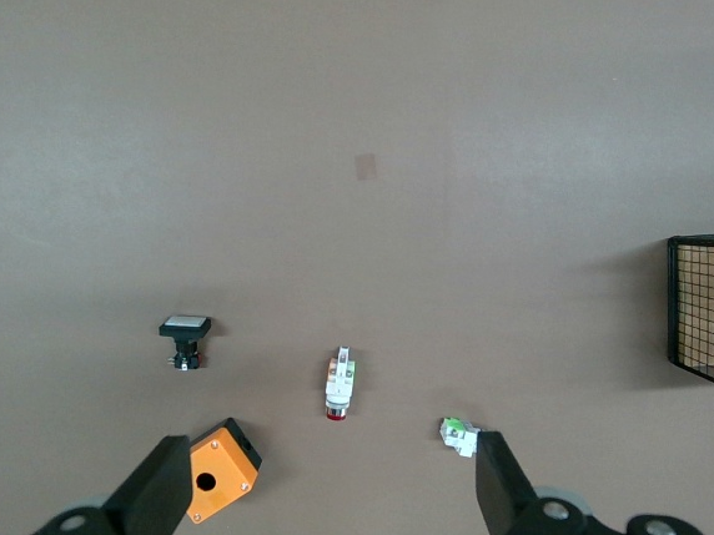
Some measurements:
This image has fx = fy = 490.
How far apart are the spot at [395, 60] and the button @ [340, 387] in real space, point to point (millimeters)?
380

What's the camera depth reading for the button @ [340, 387] (millimeters)?
554

What's the distance to the spot at [659, 353] from the camera position (millimeters)?
587

Estimate depth: the spot at [49, 206]. Measure in millimeters.
570

